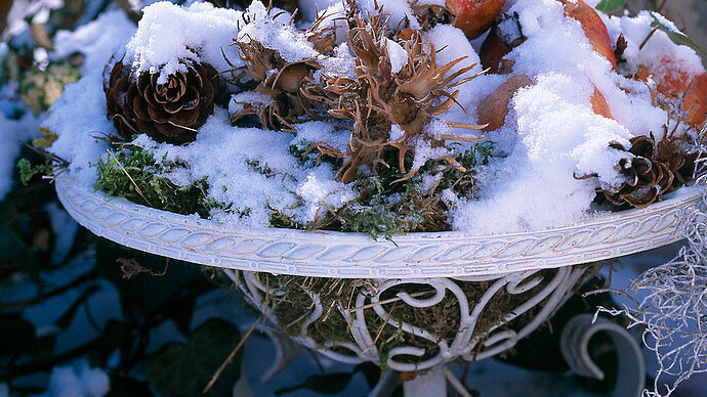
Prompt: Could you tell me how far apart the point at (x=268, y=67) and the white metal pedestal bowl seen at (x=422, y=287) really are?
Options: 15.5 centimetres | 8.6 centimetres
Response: 15.5 centimetres

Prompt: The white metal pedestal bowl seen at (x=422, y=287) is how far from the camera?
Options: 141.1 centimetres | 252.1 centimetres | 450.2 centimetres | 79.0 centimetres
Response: 79.0 centimetres

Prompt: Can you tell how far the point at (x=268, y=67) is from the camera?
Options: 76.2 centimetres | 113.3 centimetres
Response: 76.2 centimetres

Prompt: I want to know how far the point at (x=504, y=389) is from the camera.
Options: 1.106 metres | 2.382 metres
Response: 1.106 metres

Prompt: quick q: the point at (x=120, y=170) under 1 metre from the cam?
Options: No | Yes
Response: Yes

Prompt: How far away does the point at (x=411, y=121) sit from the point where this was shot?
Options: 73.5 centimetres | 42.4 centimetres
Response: 73.5 centimetres

